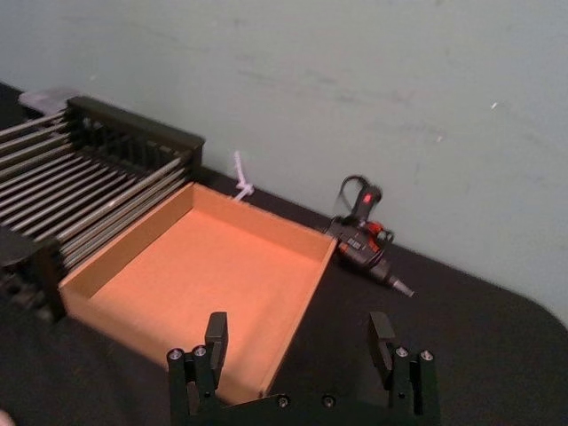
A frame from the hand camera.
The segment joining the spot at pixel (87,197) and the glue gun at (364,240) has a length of 0.347 meters.
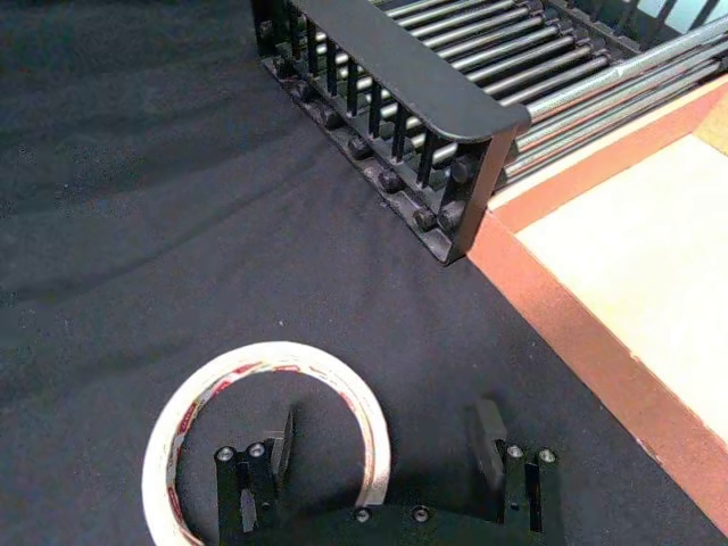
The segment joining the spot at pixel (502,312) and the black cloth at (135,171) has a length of 0.222 meters.
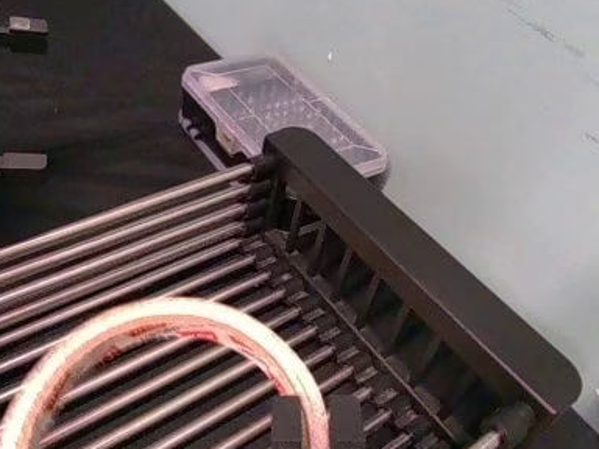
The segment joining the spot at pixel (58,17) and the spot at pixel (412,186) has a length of 0.393 meters.
